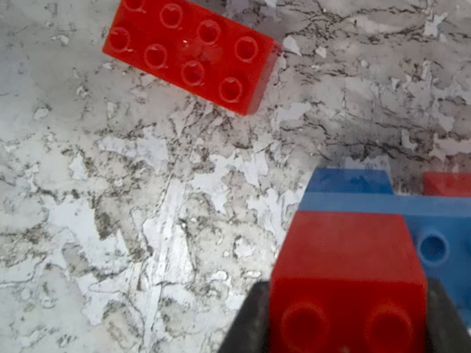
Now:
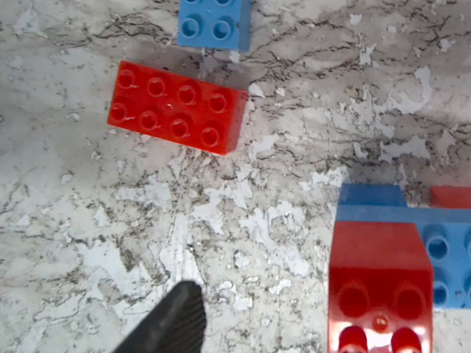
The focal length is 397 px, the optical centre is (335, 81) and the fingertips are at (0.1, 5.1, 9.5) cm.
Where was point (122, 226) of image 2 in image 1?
[102, 182]
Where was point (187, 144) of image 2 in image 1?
[199, 94]
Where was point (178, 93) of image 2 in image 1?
[198, 28]
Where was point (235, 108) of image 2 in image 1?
[265, 60]
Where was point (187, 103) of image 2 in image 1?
[207, 43]
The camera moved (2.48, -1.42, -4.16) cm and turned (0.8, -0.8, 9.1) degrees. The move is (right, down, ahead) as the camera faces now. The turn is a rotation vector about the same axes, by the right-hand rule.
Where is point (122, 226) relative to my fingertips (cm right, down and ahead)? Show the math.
In image 1: (102, 182)
Lens distortion: small
With the camera's turn undone = (102, 182) rotated by (-0.8, 0.8, -9.1) degrees = (128, 222)
Parallax in x = 128 - 122 = 6 px, too small to triangulate
Depth by eye ≈ 22.2 cm
Right of the camera ≈ -12.0 cm
Down from the camera ≈ 7.5 cm
From the fingertips = (right, down, depth) - fingertips = (-12.0, 7.5, 22.2) - (0.1, 5.1, 9.5) = (-12.1, 2.4, 12.7) cm
Is that point where the fingertips would close? no
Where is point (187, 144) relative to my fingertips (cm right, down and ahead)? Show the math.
In image 1: (199, 94)
Lens distortion: small, but non-square pixels can throw off triangulation
Depth by eye ≈ 20.1 cm
Right of the camera ≈ -7.5 cm
Down from the camera ≈ 2.9 cm
From the fingertips = (right, down, depth) - fingertips = (-7.5, 2.9, 20.1) - (0.1, 5.1, 9.5) = (-7.6, -2.2, 10.6) cm
Is that point where the fingertips would close? no
